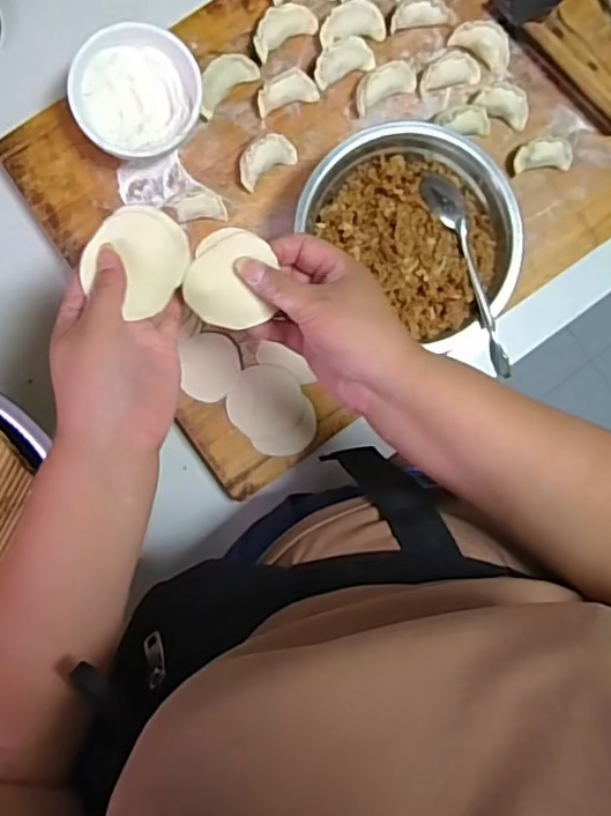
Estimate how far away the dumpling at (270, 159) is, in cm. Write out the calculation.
Opposite edges: (239, 180), (294, 145)
Physical size parallel to the image plane: about 5.3 cm
Size in the image = sqrt((294 - 239)^2 + (180 - 145)^2) = 65 px
Focal length: about 670 px
Depth = focal length * physical size / size in the image = 670 * 5.3 / 65 = 54.6 cm
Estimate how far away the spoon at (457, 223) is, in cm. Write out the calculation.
Opposite edges: (425, 173), (510, 376)
Physical size parallel to the image plane: about 17.2 cm
Size in the image = sqrt((510 - 425)^2 + (376 - 173)^2) = 220 px
Depth = focal length * physical size / size in the image = 670 * 17.2 / 220 = 52.4 cm
